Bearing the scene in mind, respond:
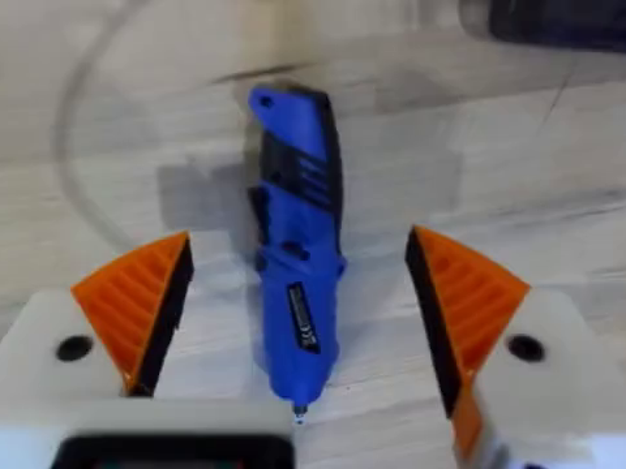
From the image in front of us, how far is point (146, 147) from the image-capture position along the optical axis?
271 mm

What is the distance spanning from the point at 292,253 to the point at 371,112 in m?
0.100

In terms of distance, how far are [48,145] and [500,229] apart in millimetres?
294

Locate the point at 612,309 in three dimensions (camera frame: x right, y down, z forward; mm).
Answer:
(234, 59, 389)

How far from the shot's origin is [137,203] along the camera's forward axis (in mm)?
280

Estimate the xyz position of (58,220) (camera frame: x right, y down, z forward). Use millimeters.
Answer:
(-151, -8, 274)

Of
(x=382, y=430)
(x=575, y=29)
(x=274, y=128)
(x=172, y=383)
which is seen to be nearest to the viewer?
(x=274, y=128)

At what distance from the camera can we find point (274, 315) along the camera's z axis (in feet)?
0.938

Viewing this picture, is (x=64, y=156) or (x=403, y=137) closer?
(x=64, y=156)

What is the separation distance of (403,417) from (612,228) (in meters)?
0.210

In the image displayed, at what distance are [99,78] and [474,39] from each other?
0.219 metres

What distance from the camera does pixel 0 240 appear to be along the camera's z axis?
27.0cm

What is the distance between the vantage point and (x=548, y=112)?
318 millimetres

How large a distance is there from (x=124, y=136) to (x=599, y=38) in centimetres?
29.0

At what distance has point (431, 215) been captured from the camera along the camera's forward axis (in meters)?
0.325

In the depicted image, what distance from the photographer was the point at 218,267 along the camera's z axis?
0.306 metres

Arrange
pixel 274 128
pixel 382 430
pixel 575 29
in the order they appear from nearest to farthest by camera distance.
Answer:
1. pixel 274 128
2. pixel 575 29
3. pixel 382 430

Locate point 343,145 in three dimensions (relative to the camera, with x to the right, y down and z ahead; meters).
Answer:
(0.019, -0.055, 0.296)

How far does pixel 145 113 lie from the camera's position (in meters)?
0.264

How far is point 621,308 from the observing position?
1.282ft

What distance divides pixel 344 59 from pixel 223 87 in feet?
0.238

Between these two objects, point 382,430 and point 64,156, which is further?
point 382,430
